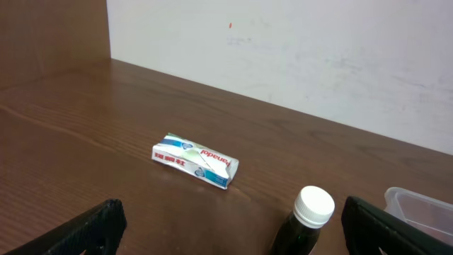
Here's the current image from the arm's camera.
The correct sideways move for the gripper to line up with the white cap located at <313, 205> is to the right.
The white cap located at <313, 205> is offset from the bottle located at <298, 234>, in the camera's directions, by 10 mm to the right, 27 mm up and 8 mm back.
